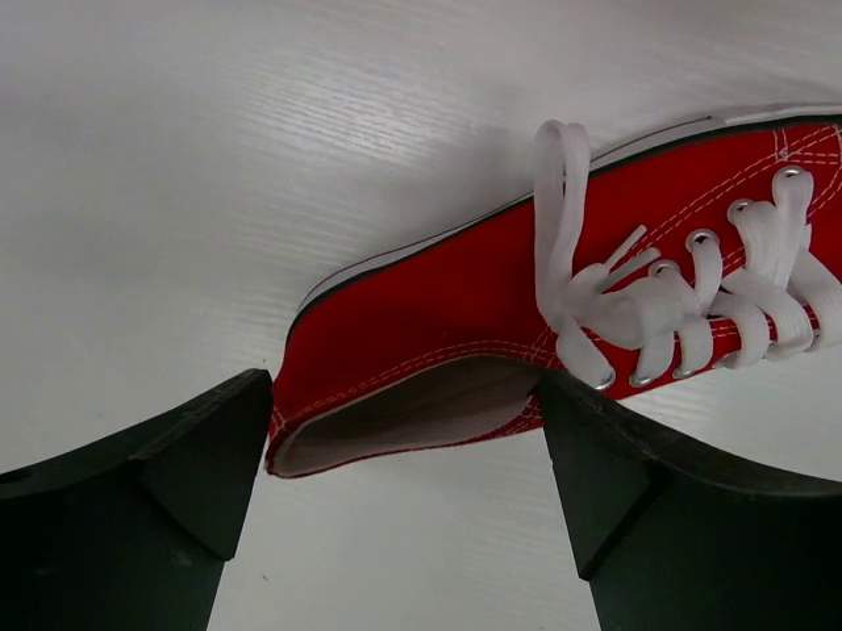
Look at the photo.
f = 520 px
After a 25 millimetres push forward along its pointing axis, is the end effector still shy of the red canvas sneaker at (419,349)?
No
